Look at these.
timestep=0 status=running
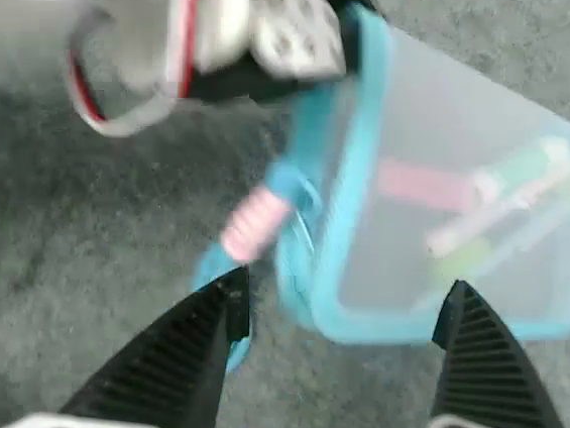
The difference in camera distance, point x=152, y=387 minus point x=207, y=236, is -13.8 centimetres.
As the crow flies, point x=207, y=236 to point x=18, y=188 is 8.9 centimetres.
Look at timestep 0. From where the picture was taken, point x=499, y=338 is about 9.8 centimetres away.
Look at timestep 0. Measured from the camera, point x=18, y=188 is 21.4 centimetres away.
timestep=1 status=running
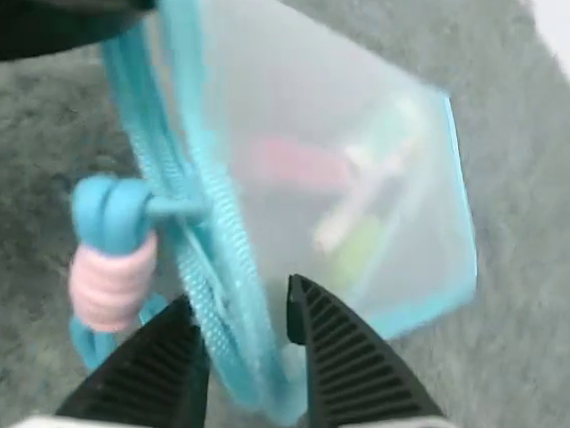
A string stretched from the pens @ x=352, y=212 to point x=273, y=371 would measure 11.3 centimetres.
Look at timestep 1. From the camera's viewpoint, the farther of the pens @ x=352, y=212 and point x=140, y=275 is the pens @ x=352, y=212.
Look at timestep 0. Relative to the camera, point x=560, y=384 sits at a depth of 26.6 centimetres.
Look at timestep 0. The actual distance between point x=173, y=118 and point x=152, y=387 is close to 16.5 centimetres.
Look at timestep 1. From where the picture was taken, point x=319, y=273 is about 19.8 centimetres away.
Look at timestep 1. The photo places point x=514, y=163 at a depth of 34.1 centimetres.
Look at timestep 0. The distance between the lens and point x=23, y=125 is 21.8 centimetres.
